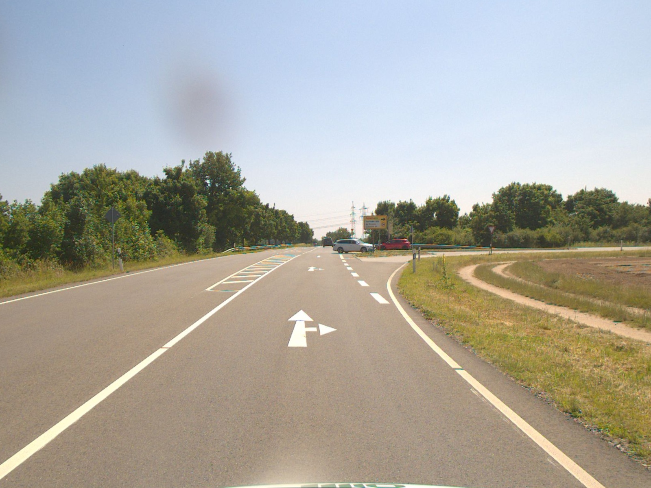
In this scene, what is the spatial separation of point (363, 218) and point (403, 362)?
54.9m

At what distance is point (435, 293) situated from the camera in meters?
19.0

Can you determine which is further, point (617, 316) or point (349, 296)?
point (349, 296)

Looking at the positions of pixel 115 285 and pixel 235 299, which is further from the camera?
pixel 115 285

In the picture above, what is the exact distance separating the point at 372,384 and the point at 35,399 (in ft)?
11.0

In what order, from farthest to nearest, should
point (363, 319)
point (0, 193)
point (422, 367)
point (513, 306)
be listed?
point (0, 193), point (513, 306), point (363, 319), point (422, 367)

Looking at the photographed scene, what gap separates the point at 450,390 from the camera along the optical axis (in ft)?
22.2

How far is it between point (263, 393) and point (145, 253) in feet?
127

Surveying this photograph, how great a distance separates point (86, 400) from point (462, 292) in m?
15.9

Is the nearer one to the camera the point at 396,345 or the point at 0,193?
the point at 396,345

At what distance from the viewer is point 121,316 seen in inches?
490

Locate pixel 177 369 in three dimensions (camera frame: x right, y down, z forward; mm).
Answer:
(-1726, 1396, 7627)

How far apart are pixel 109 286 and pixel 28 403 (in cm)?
1518

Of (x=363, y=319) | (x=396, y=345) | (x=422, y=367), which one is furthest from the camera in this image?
(x=363, y=319)

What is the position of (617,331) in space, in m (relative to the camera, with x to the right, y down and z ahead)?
(5.26, 1.50, 11.92)

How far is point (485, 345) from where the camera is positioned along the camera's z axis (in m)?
9.73

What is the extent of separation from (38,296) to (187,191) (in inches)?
1898

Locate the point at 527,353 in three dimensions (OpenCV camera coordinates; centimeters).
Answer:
(288, 149, 944)

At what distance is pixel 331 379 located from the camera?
7.26 metres

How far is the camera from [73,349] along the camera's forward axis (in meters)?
8.94

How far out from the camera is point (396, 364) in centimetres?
815

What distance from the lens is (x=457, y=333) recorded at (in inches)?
437

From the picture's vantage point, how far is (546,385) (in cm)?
731
